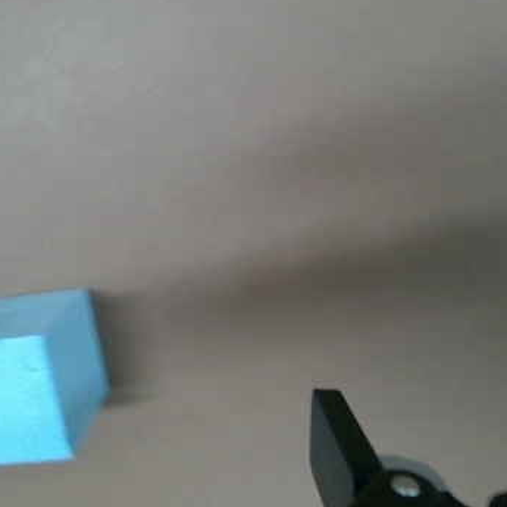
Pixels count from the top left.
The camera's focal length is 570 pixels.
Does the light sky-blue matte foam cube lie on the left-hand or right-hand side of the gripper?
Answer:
Left
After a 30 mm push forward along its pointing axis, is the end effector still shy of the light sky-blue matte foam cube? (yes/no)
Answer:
Yes
